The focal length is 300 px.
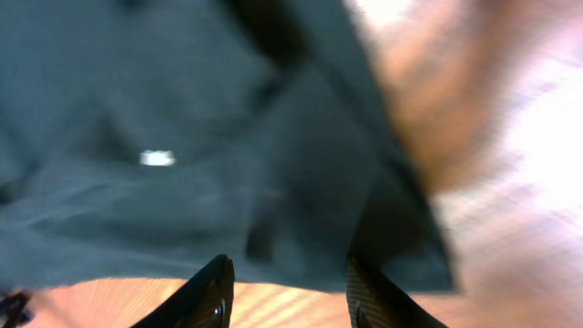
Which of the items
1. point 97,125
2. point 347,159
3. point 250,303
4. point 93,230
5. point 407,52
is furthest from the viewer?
point 93,230

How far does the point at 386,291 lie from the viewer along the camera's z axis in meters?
0.068

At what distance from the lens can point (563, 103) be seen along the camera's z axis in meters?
0.062

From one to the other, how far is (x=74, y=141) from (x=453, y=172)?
16.4 cm

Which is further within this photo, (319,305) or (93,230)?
(93,230)

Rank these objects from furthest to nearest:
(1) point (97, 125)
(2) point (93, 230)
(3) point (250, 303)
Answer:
(2) point (93, 230) > (3) point (250, 303) > (1) point (97, 125)

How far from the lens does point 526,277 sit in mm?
90

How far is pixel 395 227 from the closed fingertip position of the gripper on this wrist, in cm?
3.8

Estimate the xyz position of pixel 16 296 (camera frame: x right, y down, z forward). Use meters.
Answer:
(-0.387, 0.190, 0.418)

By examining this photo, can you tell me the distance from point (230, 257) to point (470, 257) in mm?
105

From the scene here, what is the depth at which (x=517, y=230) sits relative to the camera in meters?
0.082

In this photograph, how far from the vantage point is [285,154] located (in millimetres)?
99

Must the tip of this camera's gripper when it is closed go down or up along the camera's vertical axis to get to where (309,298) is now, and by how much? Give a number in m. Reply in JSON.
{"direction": "down", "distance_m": 0.032}

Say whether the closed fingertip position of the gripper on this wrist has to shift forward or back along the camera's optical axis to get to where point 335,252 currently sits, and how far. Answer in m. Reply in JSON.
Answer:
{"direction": "forward", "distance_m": 0.022}

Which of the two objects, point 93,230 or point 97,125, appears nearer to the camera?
point 97,125

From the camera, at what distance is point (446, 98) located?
70mm

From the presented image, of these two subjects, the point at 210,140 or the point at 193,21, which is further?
the point at 210,140

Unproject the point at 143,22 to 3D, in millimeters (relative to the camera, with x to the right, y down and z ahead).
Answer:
(-45, -43, 90)

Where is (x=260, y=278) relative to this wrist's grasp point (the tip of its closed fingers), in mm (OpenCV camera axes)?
(-15, 24, 56)

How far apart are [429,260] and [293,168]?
56 millimetres

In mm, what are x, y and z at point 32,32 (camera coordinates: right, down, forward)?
(-98, -50, 111)

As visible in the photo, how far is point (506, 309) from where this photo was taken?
0.100 m

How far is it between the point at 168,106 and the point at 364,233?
8.4 centimetres

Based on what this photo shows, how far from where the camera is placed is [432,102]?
72mm

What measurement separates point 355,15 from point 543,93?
4.4 centimetres

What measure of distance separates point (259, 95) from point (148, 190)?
0.087 meters

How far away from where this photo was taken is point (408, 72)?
7.0 centimetres
